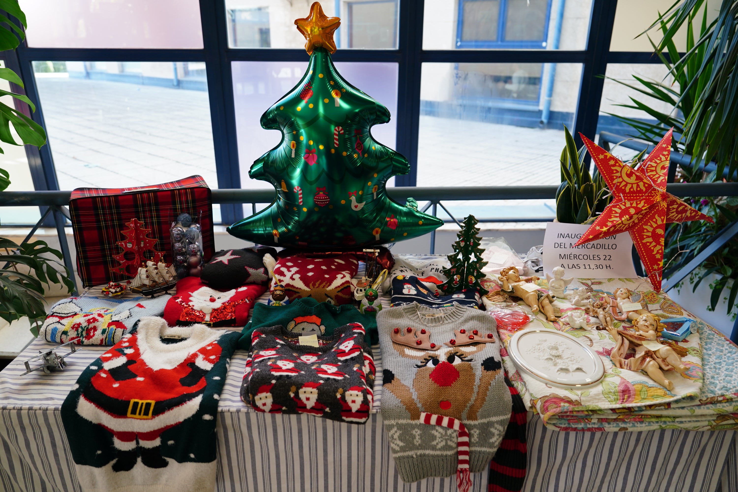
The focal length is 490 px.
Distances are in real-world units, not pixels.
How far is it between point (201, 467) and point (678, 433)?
96 cm

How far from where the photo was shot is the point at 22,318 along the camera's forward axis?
265 cm

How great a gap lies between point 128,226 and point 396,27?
77.3 inches

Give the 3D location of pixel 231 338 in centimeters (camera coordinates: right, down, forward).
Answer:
(-31, 21, 112)

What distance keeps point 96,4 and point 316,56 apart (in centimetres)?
199

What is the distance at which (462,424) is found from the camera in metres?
0.93

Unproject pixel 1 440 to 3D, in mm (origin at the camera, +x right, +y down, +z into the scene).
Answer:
(-752, 399, 1002)

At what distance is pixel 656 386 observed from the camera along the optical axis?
3.16 ft

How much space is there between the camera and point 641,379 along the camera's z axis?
98 cm

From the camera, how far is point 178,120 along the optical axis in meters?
2.89

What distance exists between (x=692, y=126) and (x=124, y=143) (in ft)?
9.45

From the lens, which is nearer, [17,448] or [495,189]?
[17,448]

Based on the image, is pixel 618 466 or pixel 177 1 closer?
pixel 618 466

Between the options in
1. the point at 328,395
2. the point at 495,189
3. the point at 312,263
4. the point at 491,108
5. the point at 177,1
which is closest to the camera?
the point at 328,395

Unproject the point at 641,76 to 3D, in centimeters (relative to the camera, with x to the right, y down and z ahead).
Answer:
(160, -100, 288)

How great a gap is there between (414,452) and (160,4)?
2.61 metres

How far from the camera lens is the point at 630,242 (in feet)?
4.57

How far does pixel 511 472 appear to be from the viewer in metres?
0.97

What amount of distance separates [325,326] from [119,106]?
2.42 m

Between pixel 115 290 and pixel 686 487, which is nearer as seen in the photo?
pixel 686 487

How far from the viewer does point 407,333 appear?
3.70 feet

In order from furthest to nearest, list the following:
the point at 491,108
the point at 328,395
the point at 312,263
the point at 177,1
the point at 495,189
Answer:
the point at 491,108 → the point at 177,1 → the point at 495,189 → the point at 312,263 → the point at 328,395

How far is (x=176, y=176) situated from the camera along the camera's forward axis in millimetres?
2975
